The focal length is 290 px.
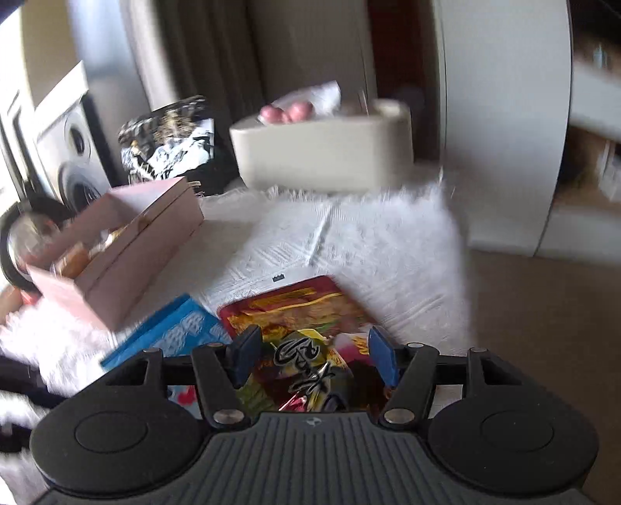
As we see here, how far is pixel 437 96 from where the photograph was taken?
2.469ft

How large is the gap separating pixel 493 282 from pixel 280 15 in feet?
3.502

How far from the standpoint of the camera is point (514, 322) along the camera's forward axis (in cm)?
74.2

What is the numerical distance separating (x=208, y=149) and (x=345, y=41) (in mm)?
529

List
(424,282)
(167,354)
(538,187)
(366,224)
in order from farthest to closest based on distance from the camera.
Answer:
1. (538,187)
2. (366,224)
3. (424,282)
4. (167,354)

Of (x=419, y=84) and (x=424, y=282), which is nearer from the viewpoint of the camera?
(x=424, y=282)

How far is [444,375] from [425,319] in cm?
12.3

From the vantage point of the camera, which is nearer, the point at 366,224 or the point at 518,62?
the point at 366,224

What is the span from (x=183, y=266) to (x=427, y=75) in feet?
3.322

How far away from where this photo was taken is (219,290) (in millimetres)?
255

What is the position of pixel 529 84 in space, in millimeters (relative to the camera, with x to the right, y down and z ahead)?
(637, -528, 551)

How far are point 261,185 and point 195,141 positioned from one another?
13.9 cm

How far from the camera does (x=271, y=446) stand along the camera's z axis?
4.8cm

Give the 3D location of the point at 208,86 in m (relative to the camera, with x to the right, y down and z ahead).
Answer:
(-0.229, -0.382, 0.510)

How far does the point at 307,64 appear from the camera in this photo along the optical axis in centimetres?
65.4

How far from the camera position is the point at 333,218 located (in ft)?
1.039

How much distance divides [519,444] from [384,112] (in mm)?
399

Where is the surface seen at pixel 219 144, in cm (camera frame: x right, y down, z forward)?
(-14.5, -18.1, 39.8)

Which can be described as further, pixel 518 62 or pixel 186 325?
pixel 518 62

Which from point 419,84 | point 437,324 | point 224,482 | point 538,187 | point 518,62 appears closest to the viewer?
point 224,482

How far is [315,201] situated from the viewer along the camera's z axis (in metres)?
0.351

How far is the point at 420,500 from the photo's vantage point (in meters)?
0.033

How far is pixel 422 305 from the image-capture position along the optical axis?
0.208 meters
